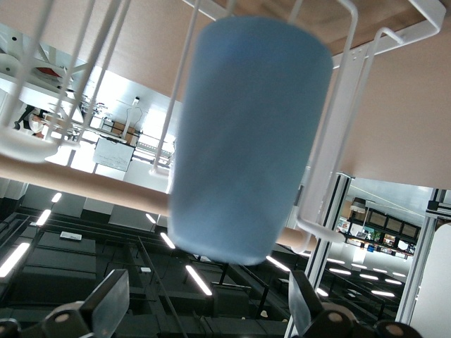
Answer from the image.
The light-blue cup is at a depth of 11.1 centimetres.
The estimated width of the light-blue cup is 6.1 centimetres.
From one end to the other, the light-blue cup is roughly 10.4 centimetres.
